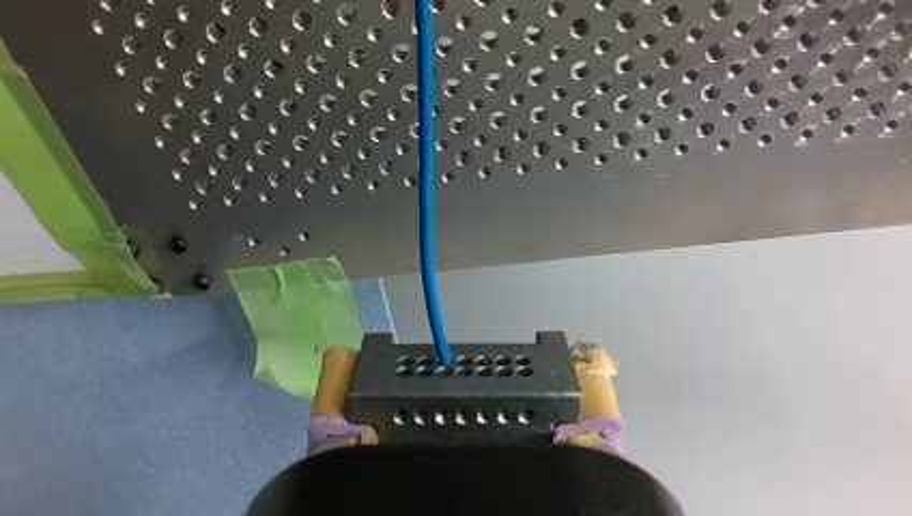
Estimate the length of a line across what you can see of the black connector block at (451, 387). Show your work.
Real span ≈ 3.9 cm
Edge pixels: (349, 389), (577, 386)
Span in the image = √((577 - 349)² + (389 - 386)²) = 228 px
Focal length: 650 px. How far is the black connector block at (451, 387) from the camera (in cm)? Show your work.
Distance from the camera = focal length · real span / span in the image = 650 · 3.9 / 228 = 11.1 cm
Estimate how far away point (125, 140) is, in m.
0.33
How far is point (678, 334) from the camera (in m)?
0.44
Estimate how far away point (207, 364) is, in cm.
46.6
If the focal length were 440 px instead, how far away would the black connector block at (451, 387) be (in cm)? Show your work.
Distance from the camera = focal length · real span / span in the image = 440 · 3.9 / 228 = 7.5 cm
